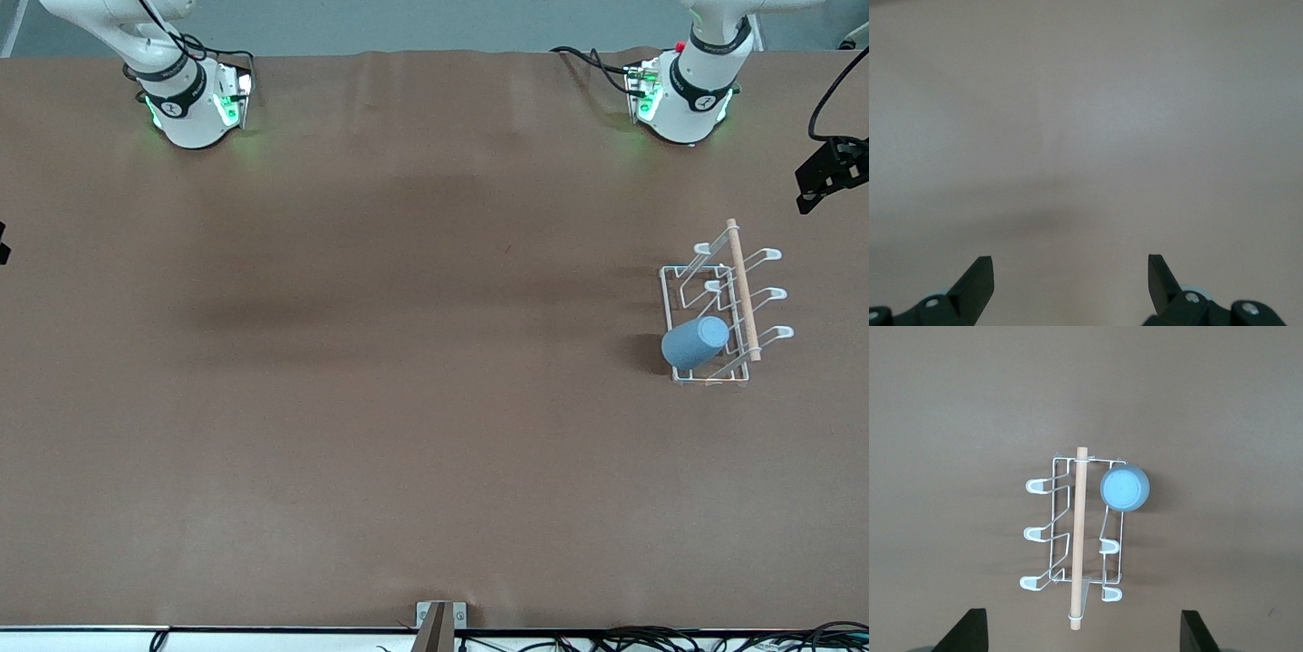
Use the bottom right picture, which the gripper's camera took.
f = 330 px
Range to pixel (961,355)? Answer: 60.6cm
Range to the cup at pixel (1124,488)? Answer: 43.9cm
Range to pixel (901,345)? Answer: 61.4cm
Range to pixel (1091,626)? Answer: 62.6cm
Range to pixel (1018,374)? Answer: 60.0cm
